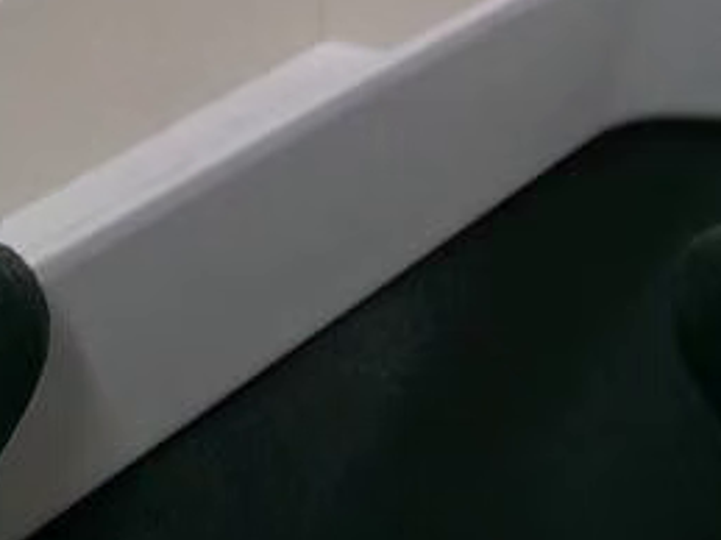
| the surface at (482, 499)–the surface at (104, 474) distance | 1.7 inches. |
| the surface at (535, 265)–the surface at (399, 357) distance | 1.0 inches. |
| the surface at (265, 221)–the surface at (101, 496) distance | 1.5 inches. |
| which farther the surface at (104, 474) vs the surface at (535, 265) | The surface at (535, 265). |
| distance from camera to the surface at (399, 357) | 5.8 inches. |
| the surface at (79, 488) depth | 5.0 inches. |
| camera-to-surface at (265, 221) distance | 4.9 inches. |
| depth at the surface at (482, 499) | 5.2 inches. |
